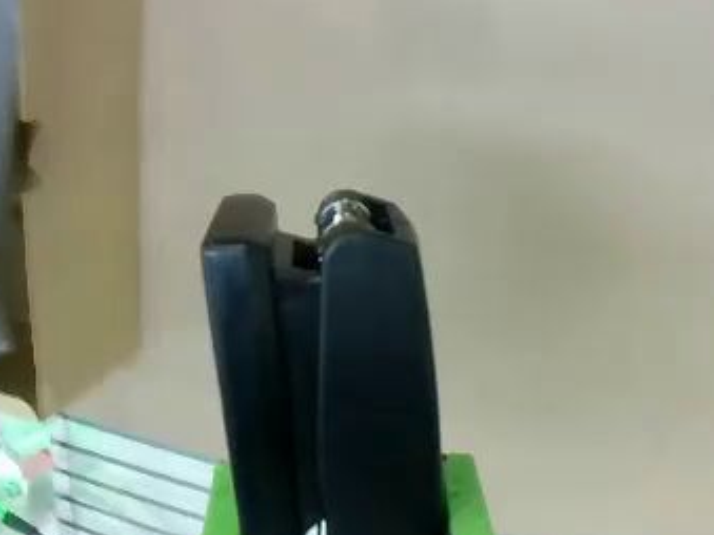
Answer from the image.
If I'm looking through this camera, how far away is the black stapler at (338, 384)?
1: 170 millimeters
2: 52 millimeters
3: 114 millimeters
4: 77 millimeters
3

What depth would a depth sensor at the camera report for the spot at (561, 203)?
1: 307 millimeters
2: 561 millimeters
1

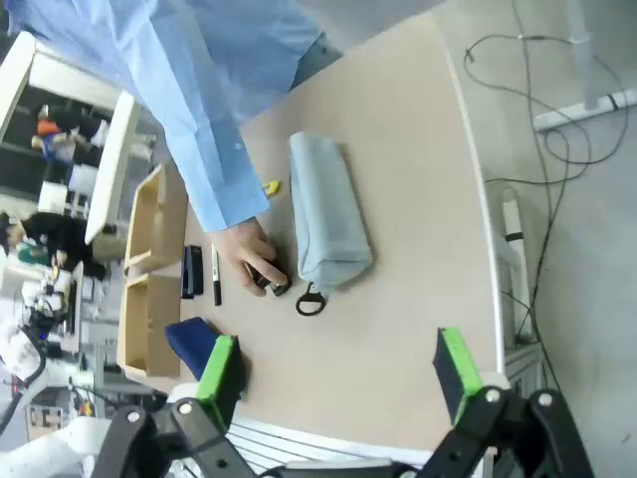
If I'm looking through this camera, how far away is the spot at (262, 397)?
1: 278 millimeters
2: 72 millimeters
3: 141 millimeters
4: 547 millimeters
4

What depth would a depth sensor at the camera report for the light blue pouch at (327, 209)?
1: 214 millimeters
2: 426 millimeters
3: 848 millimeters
2

